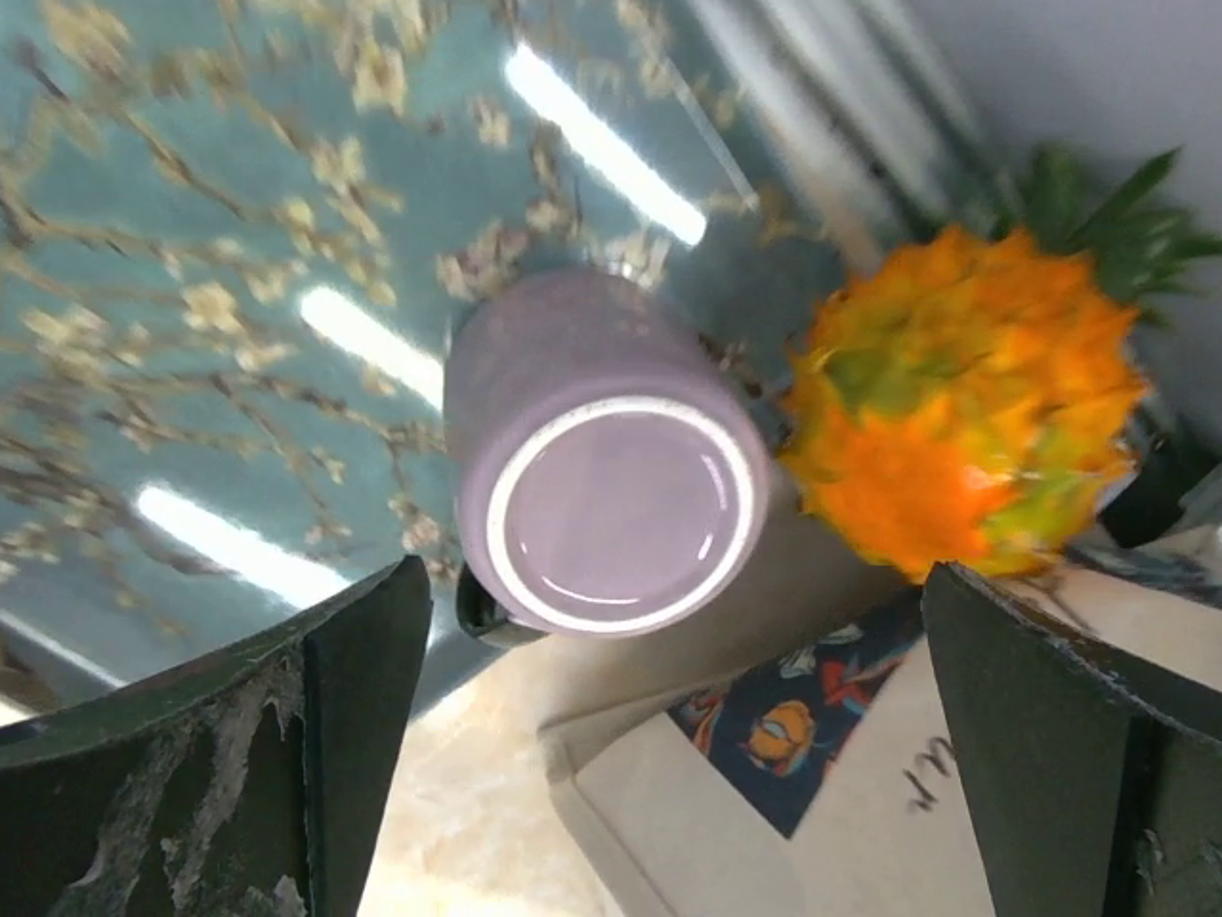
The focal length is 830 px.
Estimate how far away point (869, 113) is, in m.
0.271
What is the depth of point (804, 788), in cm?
24.9
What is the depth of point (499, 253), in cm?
26.0
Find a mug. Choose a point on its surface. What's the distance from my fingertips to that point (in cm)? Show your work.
Where the fingertips would meet: pixel (677, 578), depth ≈ 14.9 cm
Mug: pixel (606, 447), depth ≈ 20.5 cm
Ahead = object depth − fingertip depth = 20.5 − 14.9 = 5.6 cm
Right of the fingertips ≈ -1.9 cm
Down from the fingertips ≈ -2.4 cm
Total distance = √(ahead² + right² + down²) = √(5.6² + (-1.9)² + (-2.4)²) = 6.4 cm
